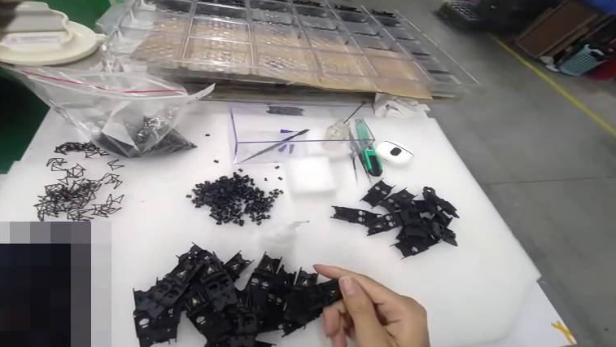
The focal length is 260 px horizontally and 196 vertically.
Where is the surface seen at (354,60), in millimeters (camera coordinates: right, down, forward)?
(75, -245, 426)

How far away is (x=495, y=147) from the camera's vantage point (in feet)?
5.402

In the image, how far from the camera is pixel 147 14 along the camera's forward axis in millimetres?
376

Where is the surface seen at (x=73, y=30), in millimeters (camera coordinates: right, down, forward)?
(-218, -178, 218)

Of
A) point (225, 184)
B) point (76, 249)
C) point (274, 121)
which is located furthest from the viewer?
point (274, 121)

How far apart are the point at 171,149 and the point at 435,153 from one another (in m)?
0.372

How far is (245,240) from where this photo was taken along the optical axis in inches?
10.58

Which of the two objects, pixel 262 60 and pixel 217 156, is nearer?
pixel 217 156

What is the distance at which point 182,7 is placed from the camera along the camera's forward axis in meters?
0.416

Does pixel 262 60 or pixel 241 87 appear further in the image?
pixel 241 87

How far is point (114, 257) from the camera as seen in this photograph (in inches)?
9.00

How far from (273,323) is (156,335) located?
92 millimetres

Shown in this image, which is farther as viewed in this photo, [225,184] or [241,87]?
[241,87]

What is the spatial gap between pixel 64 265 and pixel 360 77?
0.444 m

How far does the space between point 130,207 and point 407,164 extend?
348mm

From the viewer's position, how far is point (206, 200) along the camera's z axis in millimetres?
276

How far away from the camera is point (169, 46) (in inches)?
12.82

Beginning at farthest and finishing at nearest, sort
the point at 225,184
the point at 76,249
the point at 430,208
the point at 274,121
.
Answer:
the point at 274,121 → the point at 430,208 → the point at 225,184 → the point at 76,249

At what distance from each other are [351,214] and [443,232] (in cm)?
10.6

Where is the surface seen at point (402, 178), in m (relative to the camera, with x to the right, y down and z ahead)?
(0.127, 0.007, 0.368)

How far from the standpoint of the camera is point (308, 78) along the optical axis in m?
0.359

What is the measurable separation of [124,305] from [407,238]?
0.291 metres

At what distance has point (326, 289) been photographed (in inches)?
8.92
